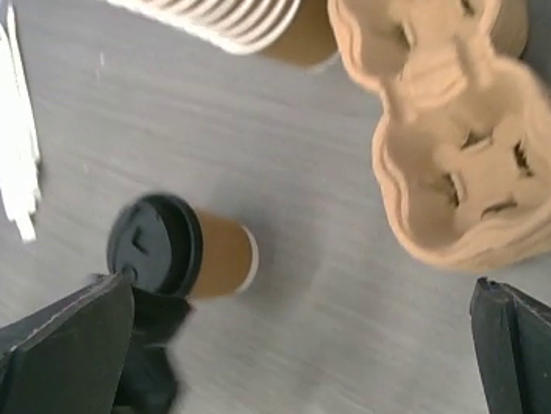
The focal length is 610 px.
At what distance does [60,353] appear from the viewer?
112mm

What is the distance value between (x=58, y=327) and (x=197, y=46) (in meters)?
0.509

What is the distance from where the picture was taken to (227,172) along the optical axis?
0.547 m

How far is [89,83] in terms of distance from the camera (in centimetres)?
67.9

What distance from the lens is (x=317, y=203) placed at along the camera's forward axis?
487 mm

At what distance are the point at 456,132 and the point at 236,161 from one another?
0.231m

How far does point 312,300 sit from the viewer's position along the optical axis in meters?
0.478

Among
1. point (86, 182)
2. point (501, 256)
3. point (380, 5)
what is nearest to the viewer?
point (501, 256)

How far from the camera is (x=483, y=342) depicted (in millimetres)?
145

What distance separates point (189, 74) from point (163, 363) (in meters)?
0.340

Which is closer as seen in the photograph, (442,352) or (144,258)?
(442,352)

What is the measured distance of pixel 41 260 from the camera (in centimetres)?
69.4

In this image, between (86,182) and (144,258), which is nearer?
(144,258)

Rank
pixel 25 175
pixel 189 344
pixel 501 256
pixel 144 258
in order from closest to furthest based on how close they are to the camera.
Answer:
1. pixel 501 256
2. pixel 144 258
3. pixel 189 344
4. pixel 25 175

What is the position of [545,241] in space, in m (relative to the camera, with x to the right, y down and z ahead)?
(0.142, 0.018, 0.313)

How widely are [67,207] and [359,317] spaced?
0.374m

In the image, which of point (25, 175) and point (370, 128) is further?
point (25, 175)

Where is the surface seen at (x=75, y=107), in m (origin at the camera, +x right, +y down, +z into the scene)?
(-0.220, -0.110, 0.690)

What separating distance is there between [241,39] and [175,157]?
20.1 centimetres

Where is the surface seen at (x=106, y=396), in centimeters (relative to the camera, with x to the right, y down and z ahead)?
(-3.7, 4.2, 13.6)

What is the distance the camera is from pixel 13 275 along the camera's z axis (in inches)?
28.47

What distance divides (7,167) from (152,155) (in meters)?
0.241

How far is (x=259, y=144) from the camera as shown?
0.529 meters
